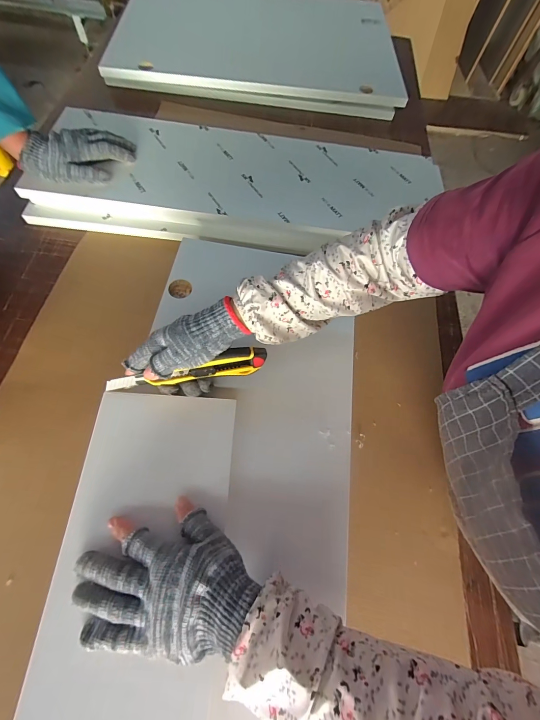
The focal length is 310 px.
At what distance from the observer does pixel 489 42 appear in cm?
181.0

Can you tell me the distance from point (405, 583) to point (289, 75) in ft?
4.599

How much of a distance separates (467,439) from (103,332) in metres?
0.517

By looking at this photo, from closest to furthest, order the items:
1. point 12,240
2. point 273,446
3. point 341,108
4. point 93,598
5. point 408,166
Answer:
point 93,598 → point 273,446 → point 12,240 → point 408,166 → point 341,108

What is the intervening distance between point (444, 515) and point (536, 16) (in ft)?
8.988

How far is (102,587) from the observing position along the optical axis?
28.1cm

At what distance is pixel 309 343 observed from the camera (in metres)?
0.442

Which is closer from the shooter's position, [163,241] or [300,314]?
[300,314]

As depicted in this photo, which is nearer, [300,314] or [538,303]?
[538,303]

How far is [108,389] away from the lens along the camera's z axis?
37.1cm

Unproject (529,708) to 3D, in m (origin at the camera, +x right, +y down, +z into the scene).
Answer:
(0.156, 0.210, 0.186)

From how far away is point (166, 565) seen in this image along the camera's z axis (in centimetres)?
27.5

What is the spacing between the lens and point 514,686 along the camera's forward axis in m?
0.208

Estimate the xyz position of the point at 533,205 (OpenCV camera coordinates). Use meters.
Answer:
(0.177, -0.104, 0.208)

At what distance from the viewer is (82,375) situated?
1.574ft

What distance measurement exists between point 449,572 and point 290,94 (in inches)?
37.63

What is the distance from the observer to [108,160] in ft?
1.742

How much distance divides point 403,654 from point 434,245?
32.6 cm

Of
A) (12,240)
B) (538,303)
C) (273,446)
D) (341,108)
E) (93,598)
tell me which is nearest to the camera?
(538,303)

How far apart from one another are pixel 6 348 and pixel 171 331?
0.309m

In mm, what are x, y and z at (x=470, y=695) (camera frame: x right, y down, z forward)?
(128, 215, 198)

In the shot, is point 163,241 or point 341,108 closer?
point 163,241

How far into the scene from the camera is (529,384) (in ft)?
0.709
